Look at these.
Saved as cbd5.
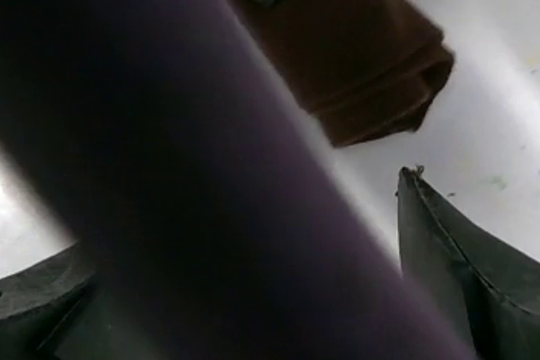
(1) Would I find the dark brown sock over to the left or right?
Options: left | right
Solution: right
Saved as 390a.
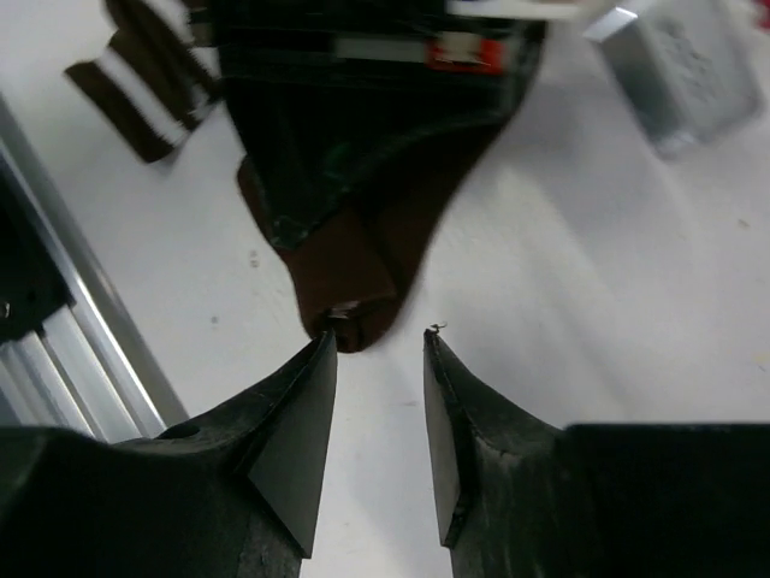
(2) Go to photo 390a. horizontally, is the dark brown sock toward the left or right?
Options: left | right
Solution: left
